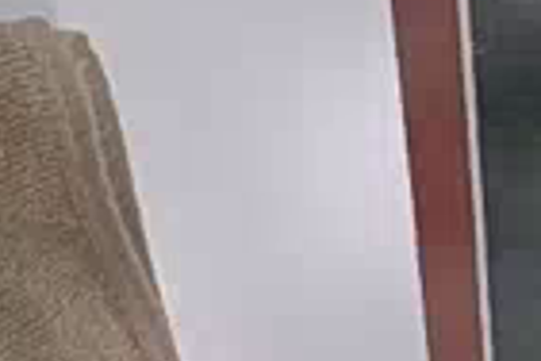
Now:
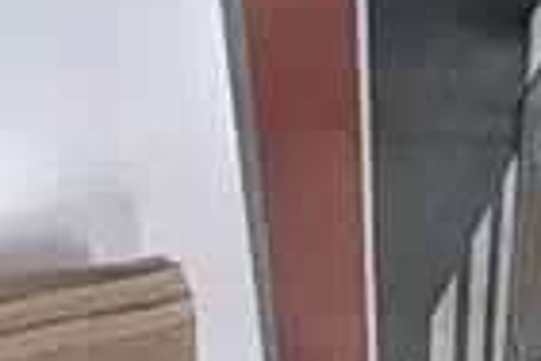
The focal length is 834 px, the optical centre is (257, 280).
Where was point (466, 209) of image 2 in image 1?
out of view
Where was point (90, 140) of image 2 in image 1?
[273, 166]
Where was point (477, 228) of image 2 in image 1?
out of view
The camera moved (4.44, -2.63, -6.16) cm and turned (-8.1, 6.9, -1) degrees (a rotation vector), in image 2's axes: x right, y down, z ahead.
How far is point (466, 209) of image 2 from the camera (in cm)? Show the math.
Same point in image 1: out of view, so can't triangulate
Estimated depth ≈ 513.9 cm
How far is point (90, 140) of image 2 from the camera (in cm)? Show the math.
Same point in image 1: (273, 166)
Lens distortion: small
Corrected for the turn = (273, 166) rotated by (8.1, -6.9, 1) degrees = (174, 41)
Parallax in y = 41 - 140 = -99 px
Pixels from centre = 41 - 280 = -239 px
Depth = (focal length × move down - pixels from centre × move ahead) / parallax = (834 × (-2.63) - (-239) × (-6.16)) / (-99) = (-2193.42 - 1472.24) / (-99) = -3665.66 / (-99) = 37.0 cm
